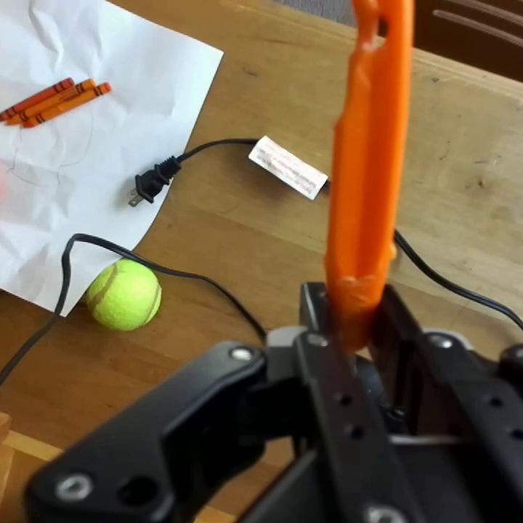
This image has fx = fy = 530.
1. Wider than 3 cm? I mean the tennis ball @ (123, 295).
yes
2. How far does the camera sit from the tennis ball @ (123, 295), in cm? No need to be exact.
Close to 44 cm.
